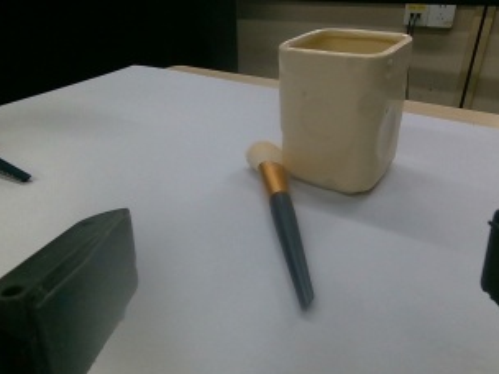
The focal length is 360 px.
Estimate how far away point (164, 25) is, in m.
1.179
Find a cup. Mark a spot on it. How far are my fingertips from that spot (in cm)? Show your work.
Where the fingertips would meet: at (303, 216), depth ≈ 11.2 cm
Cup: at (343, 105), depth ≈ 24.0 cm
Ahead = object depth - fingertip depth = 24.0 - 11.2 = 12.8 cm
Right of the fingertips ≈ 3.7 cm
Down from the fingertips ≈ -6.7 cm
Total distance = √(ahead² + right² + down²) = √(12.8² + 3.7² + (-6.7)²) = 14.9 cm
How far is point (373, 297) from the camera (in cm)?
20.1
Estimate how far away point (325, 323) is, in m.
0.188
